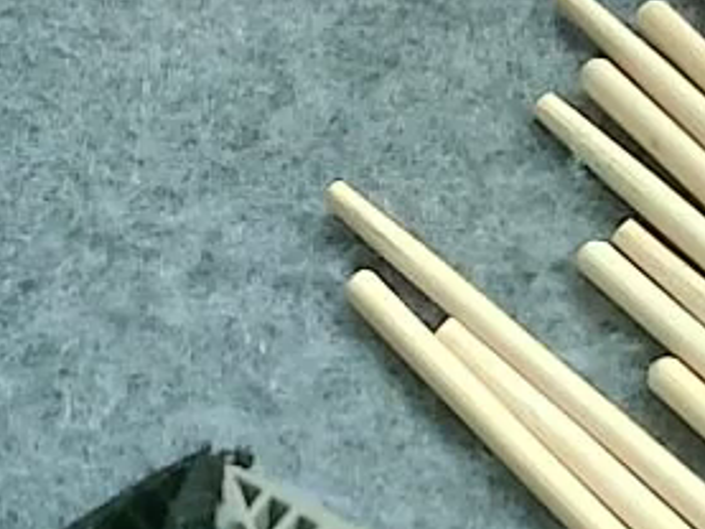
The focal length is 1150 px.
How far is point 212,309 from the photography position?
169 mm

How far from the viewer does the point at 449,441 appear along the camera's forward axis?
0.160 meters

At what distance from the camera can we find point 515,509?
0.156m

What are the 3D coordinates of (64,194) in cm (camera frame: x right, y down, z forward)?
(-4.5, -1.1, 17.7)

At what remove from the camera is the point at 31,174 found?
0.585 feet

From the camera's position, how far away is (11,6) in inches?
7.53

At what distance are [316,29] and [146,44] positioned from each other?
28 mm

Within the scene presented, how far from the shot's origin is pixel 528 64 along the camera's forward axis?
18.4 centimetres

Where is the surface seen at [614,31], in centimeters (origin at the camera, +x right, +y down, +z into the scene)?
(4.0, -3.6, 18.2)

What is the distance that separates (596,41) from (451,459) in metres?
0.072

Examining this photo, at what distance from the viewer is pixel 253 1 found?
0.190m

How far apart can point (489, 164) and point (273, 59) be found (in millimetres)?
39

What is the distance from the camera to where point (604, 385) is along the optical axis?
164mm

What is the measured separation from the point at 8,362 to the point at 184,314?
2.7 centimetres

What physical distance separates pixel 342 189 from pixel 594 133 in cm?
3.8

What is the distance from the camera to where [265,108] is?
182mm

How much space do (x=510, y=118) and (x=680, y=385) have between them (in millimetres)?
49

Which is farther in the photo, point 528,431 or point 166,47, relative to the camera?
point 166,47

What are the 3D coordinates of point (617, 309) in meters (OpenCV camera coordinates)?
(0.038, 0.006, 0.168)
